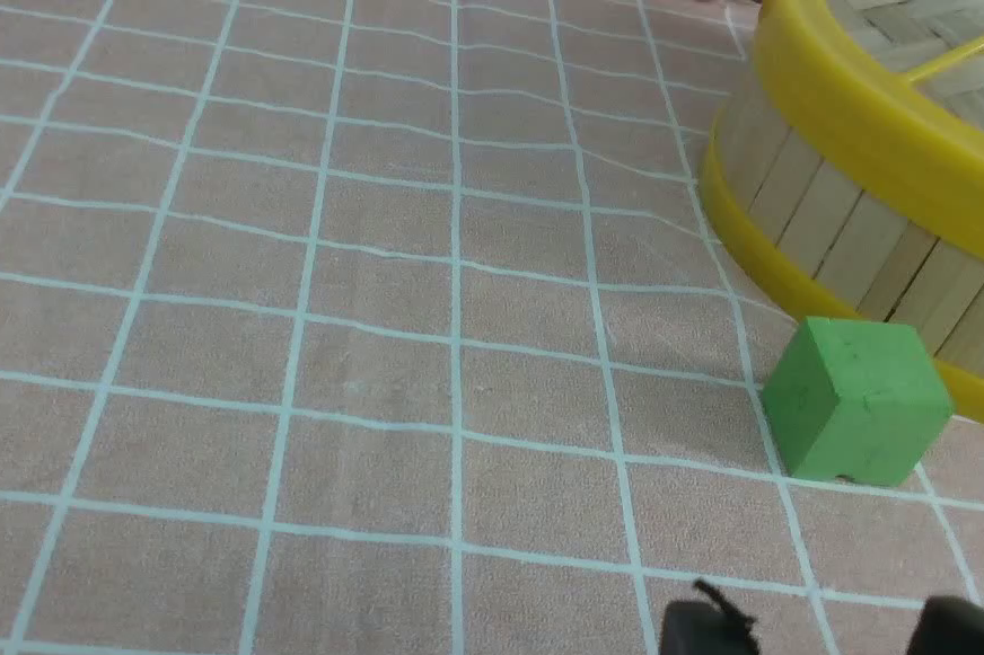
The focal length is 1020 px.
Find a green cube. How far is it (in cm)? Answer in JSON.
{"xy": [853, 400], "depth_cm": 27.7}
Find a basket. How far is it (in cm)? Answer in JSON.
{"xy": [860, 244], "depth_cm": 32.1}
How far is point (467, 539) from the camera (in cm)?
26.5
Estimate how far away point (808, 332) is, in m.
0.294
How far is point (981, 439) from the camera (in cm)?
33.0
